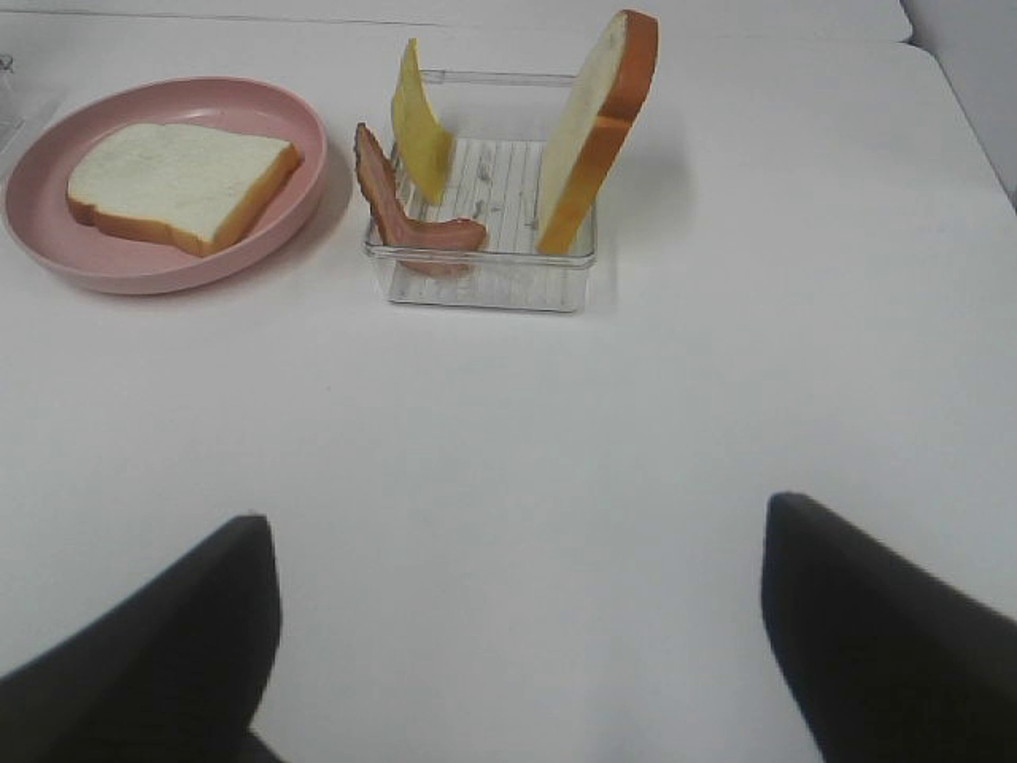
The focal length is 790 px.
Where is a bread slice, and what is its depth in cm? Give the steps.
Pixel: (188, 186)
Endpoints: (74, 169), (267, 202)
Size in pixels = √((267 − 74)² + (202 − 169)²) = 196 px
True size ≈ 12.8 cm
Distance from the camera = focal length × true size / size in pixels = 790 × 12.8 / 196 = 51.6 cm
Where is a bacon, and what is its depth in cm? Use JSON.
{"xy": [461, 234], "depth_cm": 49.9}
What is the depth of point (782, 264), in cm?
50.3
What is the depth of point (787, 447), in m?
0.415
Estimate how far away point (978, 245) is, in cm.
51.3
